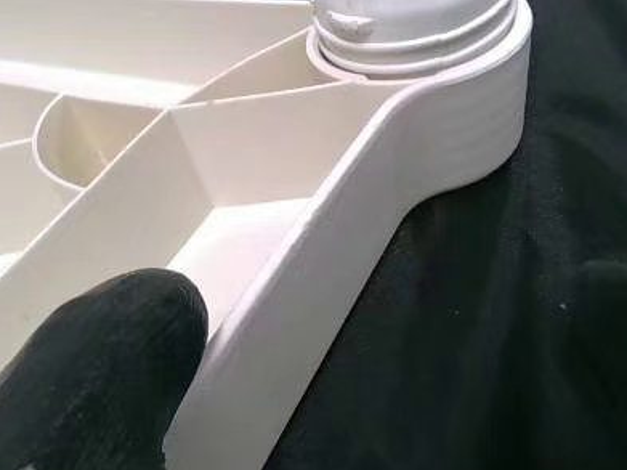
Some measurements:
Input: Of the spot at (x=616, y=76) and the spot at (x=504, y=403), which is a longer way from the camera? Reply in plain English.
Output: Between the spot at (x=504, y=403) and the spot at (x=616, y=76), the one that lies farther from the camera is the spot at (x=616, y=76).
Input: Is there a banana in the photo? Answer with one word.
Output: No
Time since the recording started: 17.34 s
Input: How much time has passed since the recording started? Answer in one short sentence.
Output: 17.34 s have passed since the recording started.
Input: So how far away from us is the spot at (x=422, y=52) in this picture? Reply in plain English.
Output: The z-distance from the camera to the spot at (x=422, y=52) is 14.6 cm.
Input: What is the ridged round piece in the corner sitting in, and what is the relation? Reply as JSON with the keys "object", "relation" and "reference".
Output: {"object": "ridged round piece", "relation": "in", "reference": "round corner socket"}
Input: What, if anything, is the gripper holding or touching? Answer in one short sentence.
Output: The dark gripper finger seems to be touching or gripping the wall of the white plastic part.
